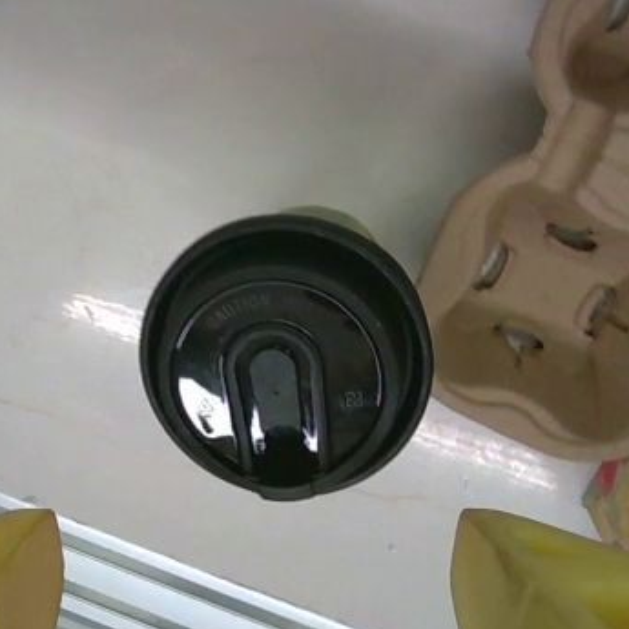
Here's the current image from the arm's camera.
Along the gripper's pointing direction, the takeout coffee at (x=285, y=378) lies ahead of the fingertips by 0.10 m.
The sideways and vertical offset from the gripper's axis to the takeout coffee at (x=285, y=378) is 0.01 m to the right and 0.04 m down.
